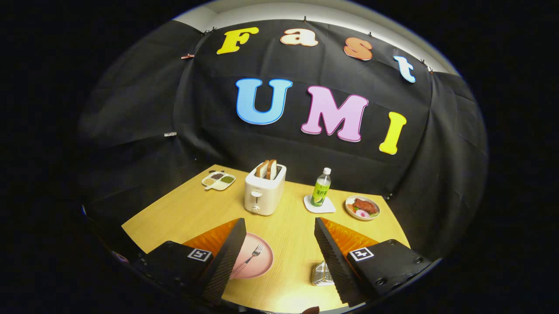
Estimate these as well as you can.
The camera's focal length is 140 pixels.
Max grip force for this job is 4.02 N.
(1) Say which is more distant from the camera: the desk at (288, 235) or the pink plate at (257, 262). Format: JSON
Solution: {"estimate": "desk"}
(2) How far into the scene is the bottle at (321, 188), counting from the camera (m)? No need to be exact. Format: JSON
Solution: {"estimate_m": 0.58}
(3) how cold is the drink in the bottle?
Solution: I can't tell the drink's temperature from a photo.
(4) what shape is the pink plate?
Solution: It looks round.
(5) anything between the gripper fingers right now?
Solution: No, the fingers are open and not gripping anything.
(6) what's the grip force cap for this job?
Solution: The grip force cap is 4.02 N.
